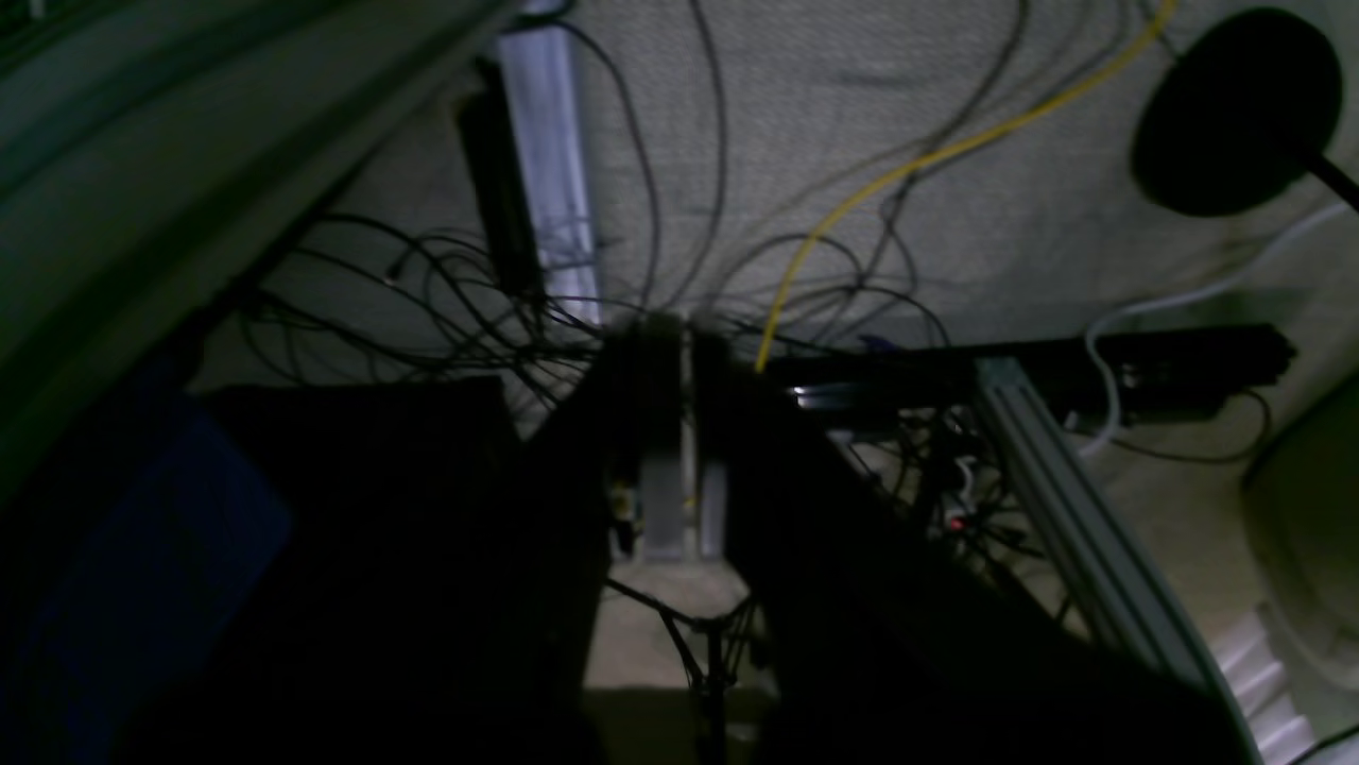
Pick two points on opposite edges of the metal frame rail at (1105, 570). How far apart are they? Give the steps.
Actual size ≈ 7.4 cm
Endpoints: (1071, 592), (1140, 549)
Apparent size = √((1140 − 1071)² + (592 − 549)²) = 81 px
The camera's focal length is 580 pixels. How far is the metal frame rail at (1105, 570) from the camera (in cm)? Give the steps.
Distance from the camera = focal length × actual size ÷ apparent size = 580 × 7.4 ÷ 81 = 53.0 cm
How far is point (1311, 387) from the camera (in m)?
0.798
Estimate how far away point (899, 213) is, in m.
0.600
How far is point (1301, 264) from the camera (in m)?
0.646
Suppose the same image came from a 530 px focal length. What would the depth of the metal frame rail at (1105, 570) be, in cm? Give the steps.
Distance from the camera = focal length × actual size ÷ apparent size = 530 × 7.4 ÷ 81 = 48.4 cm
